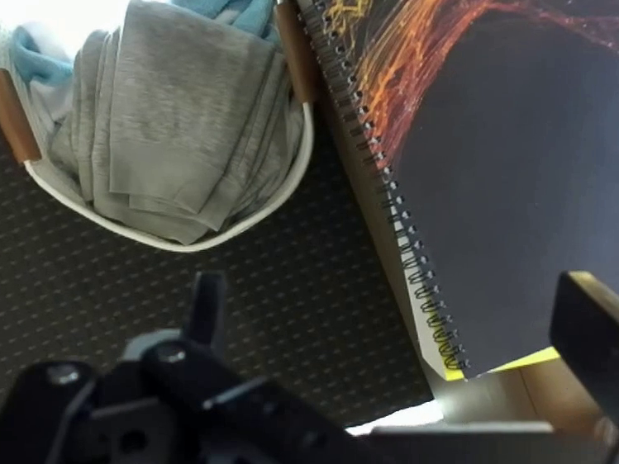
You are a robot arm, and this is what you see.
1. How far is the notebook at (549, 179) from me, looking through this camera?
320 millimeters
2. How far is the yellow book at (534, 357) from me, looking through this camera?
330 millimeters
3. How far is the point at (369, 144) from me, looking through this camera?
321 millimeters
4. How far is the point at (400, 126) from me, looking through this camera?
321 millimeters
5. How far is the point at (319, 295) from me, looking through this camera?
1033 millimeters
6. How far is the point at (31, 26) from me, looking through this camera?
738 millimeters
